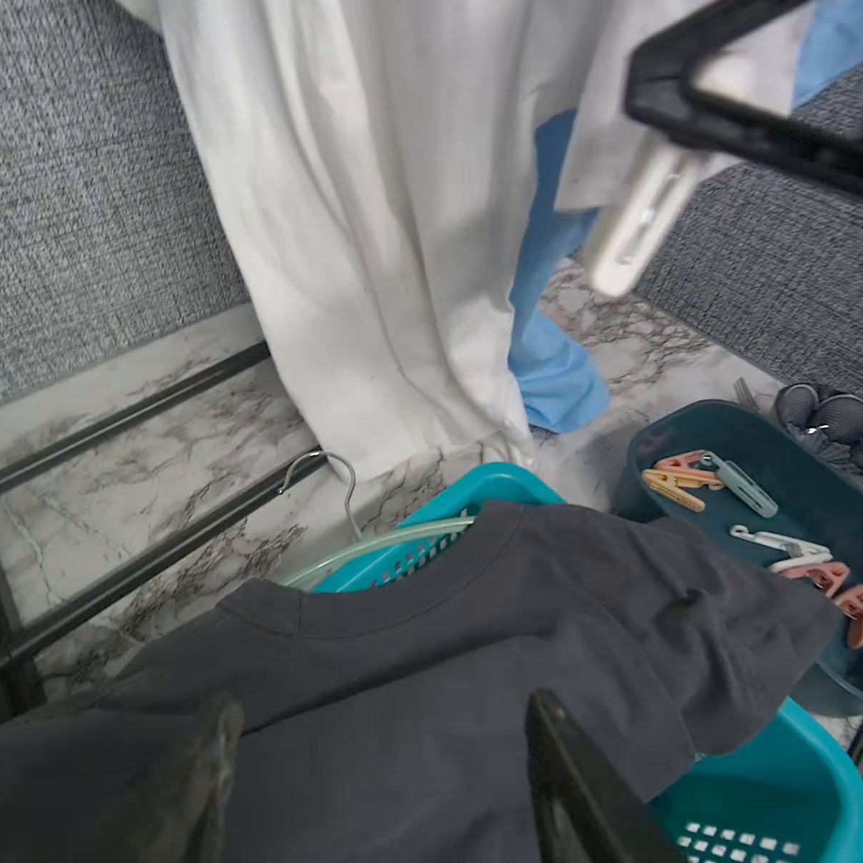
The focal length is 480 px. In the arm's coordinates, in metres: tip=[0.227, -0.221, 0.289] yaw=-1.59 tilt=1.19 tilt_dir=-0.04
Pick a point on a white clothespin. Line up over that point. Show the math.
White clothespin: pixel (636, 217)
Where the gripper would land: (353, 812)
Error right in the image ~ 0.074 m
Error up in the image ~ 0.109 m
Image right, in the arm's axes = (cos(yaw), sin(yaw)) = (cos(-1.59), sin(-1.59)) = (-0.019, -1.000)
Image up, in the arm's axes = (-sin(yaw), cos(yaw)) = (1.000, -0.019)
Move = error right * image right + error up * image up = 0.074 * (-0.019, -1.000) + 0.109 * (1.000, -0.019) = (0.108, -0.076) m
Target = tip + move = (0.227, -0.221) + (0.108, -0.076) = (0.335, -0.297) m
Length of the move = sqrt(0.108**2 + (-0.076)**2) = 0.132 m
Lined up before the move (within 0.02 m)? 0.132 >= 0.02, so no
